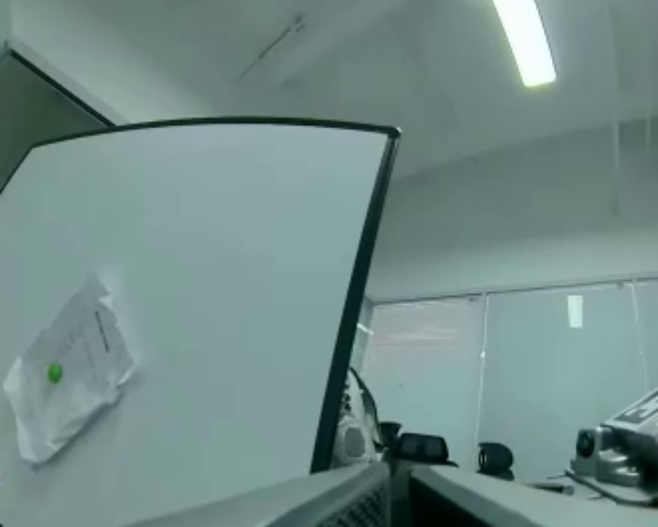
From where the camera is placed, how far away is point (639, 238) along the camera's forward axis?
1.46m

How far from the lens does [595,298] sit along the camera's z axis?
5.064 ft

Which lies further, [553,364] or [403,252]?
[403,252]

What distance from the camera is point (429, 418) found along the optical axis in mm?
2001

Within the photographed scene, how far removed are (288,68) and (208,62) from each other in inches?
23.65

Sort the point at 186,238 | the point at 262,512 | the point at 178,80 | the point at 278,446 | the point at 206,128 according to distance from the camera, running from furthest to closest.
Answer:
the point at 178,80
the point at 206,128
the point at 186,238
the point at 278,446
the point at 262,512

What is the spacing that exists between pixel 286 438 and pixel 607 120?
9.955ft

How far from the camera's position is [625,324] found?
1.33 metres

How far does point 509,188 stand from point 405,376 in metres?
1.93

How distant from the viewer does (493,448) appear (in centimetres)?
126.1

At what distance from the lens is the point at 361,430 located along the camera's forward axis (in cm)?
98.7

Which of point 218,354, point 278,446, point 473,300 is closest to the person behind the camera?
point 278,446

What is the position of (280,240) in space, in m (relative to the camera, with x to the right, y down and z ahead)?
(-0.070, -0.033, 0.446)

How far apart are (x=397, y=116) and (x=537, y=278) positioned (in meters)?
1.83

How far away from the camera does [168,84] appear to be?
184.2cm

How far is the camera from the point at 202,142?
23.31 inches

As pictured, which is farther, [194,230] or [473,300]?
[473,300]

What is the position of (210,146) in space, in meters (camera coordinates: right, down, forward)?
(-0.231, -0.225, 0.580)

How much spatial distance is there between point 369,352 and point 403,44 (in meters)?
2.56

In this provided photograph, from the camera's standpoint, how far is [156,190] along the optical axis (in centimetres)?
54.2

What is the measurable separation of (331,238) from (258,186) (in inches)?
6.59

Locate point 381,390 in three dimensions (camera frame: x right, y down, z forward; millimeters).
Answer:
(431, 1098, 2425)

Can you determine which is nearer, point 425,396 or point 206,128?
point 206,128
